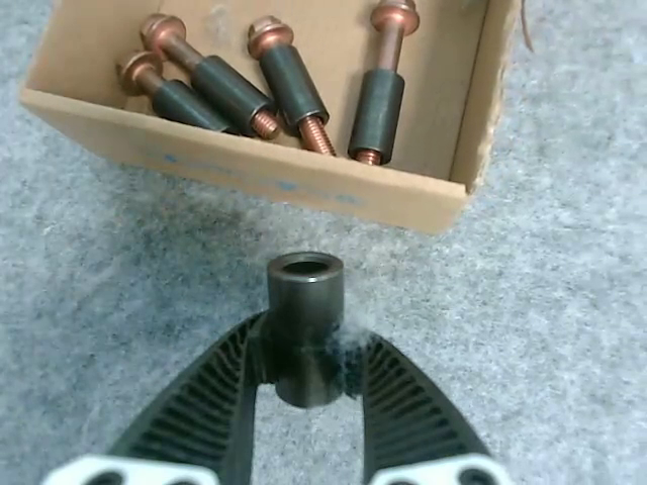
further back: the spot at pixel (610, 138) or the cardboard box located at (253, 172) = The spot at pixel (610, 138)
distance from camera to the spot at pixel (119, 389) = 0.180m
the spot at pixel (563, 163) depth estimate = 0.184m
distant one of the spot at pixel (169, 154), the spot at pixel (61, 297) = The spot at pixel (61, 297)
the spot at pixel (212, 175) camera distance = 0.176m
